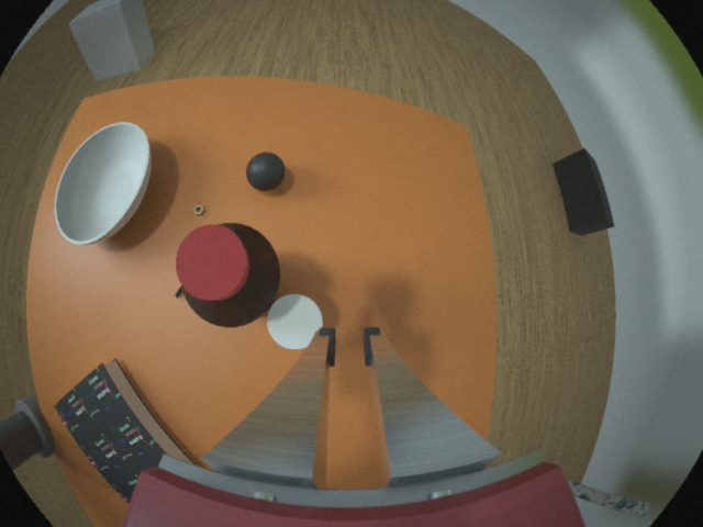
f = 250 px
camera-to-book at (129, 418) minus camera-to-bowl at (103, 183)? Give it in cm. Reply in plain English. -3.9 cm, approximately.
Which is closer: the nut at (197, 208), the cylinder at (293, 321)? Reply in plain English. The cylinder, I think.
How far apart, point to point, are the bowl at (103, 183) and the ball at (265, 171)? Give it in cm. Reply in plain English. That's roughly 21.3 cm.
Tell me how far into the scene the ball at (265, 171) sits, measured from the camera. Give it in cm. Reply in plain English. Around 20.5 cm.
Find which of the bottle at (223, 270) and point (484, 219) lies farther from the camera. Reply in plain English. Point (484, 219) is farther.
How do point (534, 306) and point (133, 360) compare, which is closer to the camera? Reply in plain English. I'd say point (133, 360).
